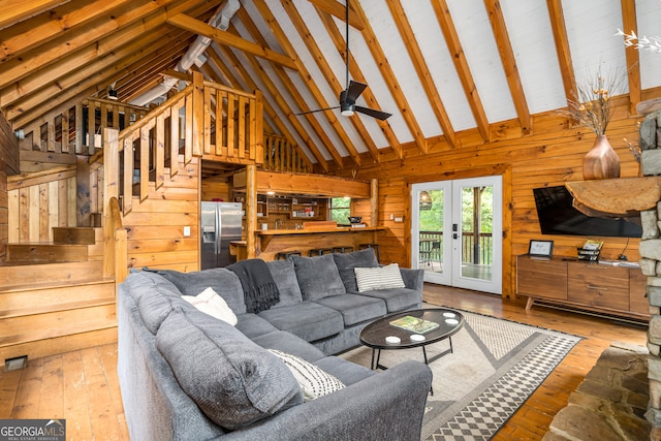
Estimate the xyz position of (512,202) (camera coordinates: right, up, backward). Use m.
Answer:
(3.04, 0.29, -5.43)

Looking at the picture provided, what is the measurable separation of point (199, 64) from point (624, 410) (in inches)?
339

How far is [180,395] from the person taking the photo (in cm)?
99

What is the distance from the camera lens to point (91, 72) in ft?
13.6

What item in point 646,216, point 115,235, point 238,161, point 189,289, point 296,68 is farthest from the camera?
point 296,68

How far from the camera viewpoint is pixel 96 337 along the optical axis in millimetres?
3340

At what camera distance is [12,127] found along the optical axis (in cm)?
415

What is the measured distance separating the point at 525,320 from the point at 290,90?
20.4ft

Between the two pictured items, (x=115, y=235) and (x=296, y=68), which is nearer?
(x=115, y=235)

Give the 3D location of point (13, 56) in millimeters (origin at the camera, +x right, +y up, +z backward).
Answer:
(-2580, 1338, -2654)

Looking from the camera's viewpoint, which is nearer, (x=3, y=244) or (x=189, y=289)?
(x=189, y=289)

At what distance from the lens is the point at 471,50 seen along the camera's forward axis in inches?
186

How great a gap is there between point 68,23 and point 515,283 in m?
6.13

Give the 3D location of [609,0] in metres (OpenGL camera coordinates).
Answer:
(3.11, 2.45, -3.63)

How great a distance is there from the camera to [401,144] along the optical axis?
7.03 metres

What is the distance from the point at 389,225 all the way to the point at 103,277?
5.45 metres

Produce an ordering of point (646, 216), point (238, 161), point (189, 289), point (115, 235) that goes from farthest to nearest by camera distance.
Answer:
point (238, 161)
point (115, 235)
point (189, 289)
point (646, 216)

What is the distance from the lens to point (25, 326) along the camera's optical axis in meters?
3.03

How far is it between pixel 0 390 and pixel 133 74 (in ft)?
19.5

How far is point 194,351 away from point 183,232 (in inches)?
154

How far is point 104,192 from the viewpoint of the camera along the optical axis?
12.6 ft

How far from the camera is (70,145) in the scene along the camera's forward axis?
519 centimetres
